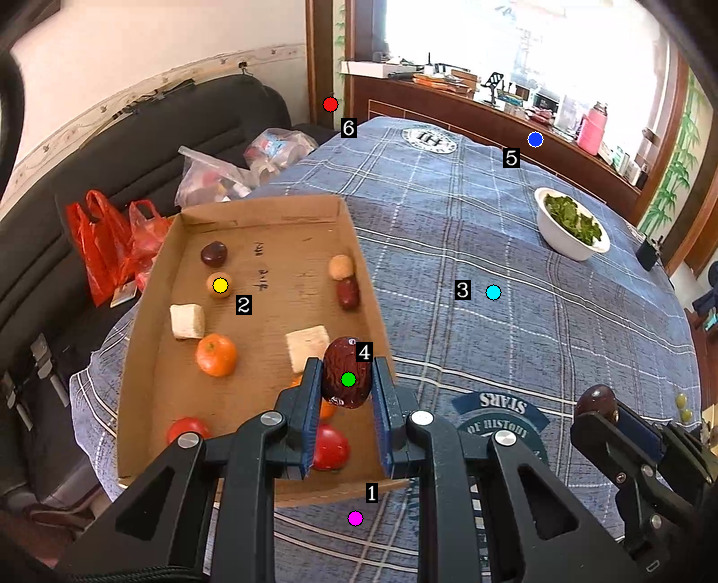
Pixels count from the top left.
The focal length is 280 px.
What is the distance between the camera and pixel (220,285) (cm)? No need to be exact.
24cm.
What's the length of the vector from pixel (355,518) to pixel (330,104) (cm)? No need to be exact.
158cm.
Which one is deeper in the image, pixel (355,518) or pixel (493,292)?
Pixel (493,292).
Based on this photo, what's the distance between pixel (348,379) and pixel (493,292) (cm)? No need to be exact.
24cm.
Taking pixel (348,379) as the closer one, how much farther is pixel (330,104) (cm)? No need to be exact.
110cm.
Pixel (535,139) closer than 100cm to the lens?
Yep.
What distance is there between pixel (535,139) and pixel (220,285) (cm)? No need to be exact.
89cm.
